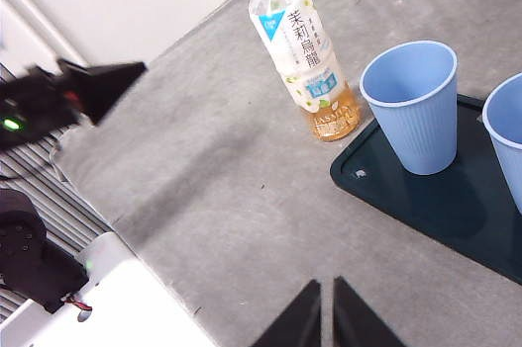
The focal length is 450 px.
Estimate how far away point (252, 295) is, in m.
0.43
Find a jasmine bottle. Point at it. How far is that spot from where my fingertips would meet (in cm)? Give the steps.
Where the fingertips would meet: at (328, 293), depth ≈ 12.3 cm
Jasmine bottle: at (302, 49), depth ≈ 42.5 cm
Ahead = object depth - fingertip depth = 42.5 - 12.3 = 30.2 cm
Right of the fingertips ≈ -2.2 cm
Down from the fingertips ≈ -16.0 cm
Total distance = sqrt(ahead^2 + right^2 + down^2) = sqrt(30.2^2 + (-2.2)^2 + (-16.0)^2) = 34.2 cm
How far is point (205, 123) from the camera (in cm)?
64.8
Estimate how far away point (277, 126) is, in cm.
58.3
